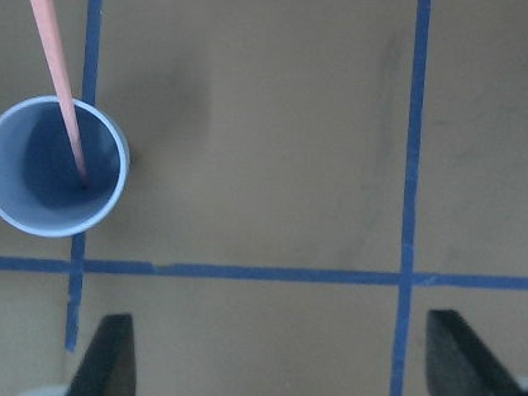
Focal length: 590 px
How far are the tips of the gripper jaws from the cup located at x=33, y=187 (inches)?
Answer: about 10.4 inches
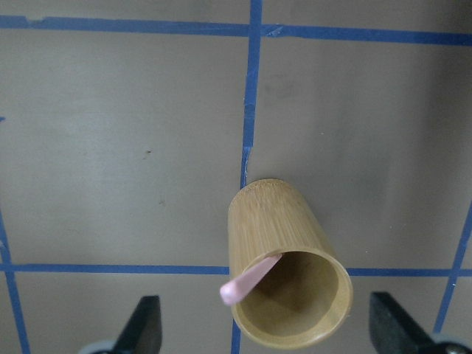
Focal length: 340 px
How far are the tips of the gripper jaws from the cup located at x=299, y=304 (inches)?
Answer: about 4.9 inches
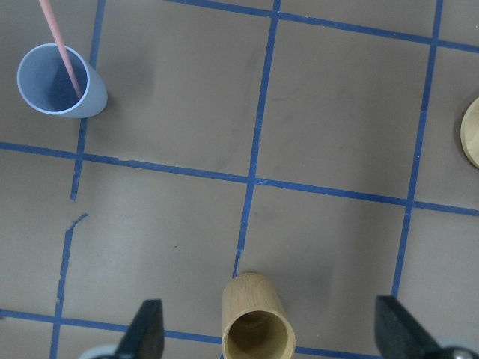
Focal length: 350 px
How far are the tips of the gripper jaws from the cup located at x=257, y=330 (inches)?
Answer: about 13.9 inches
